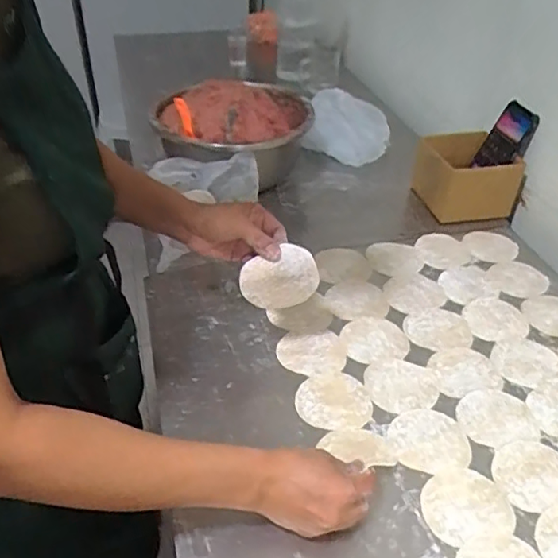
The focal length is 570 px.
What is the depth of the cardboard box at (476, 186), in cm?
97.9
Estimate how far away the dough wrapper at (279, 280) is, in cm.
64.2
